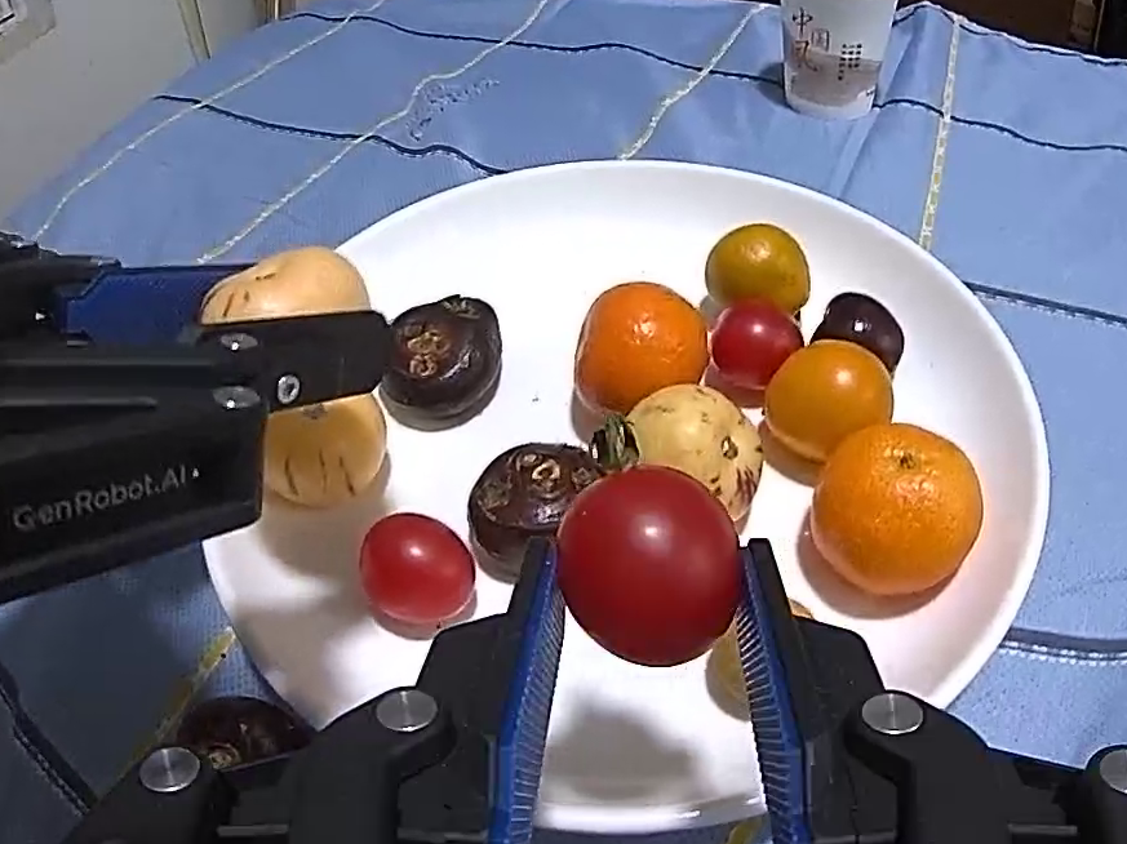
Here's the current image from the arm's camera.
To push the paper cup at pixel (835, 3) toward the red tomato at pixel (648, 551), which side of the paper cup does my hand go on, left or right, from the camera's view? right
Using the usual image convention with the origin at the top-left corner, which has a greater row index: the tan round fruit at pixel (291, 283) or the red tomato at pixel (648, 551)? the red tomato
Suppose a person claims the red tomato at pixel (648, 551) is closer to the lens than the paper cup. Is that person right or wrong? right
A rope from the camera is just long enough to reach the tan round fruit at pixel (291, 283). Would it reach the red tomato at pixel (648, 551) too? yes
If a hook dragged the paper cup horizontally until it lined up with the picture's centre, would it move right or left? left
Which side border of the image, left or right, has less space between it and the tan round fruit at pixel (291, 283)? left
